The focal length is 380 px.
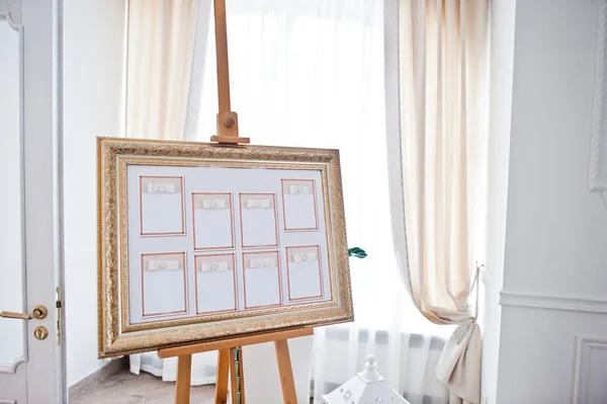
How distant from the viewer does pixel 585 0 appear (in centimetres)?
158

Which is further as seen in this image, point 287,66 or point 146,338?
point 287,66

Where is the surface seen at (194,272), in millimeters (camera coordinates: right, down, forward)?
(-335, 218, 1157)

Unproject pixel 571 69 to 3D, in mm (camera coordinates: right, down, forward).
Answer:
(1143, -566, 1604)

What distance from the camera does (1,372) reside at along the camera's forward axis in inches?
56.9

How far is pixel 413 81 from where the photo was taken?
206cm

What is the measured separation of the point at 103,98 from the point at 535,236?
250 cm

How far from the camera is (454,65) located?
206cm

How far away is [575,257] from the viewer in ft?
5.31

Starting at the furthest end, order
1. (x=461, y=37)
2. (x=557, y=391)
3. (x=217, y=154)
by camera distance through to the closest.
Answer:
(x=461, y=37) → (x=557, y=391) → (x=217, y=154)

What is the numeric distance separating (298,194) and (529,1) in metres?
1.33

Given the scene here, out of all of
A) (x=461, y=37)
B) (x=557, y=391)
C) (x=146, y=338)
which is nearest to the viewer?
(x=146, y=338)

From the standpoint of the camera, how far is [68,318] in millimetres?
2107

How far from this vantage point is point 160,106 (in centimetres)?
216

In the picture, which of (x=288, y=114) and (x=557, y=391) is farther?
(x=288, y=114)

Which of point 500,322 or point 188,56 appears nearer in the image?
point 500,322

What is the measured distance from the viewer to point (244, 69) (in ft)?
7.22

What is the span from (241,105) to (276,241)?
3.97ft

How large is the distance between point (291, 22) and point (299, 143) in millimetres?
685

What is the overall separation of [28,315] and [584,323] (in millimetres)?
2252

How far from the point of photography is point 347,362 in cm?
221

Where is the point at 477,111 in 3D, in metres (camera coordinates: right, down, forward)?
(0.95, -0.49, 2.06)

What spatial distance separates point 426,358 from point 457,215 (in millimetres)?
843
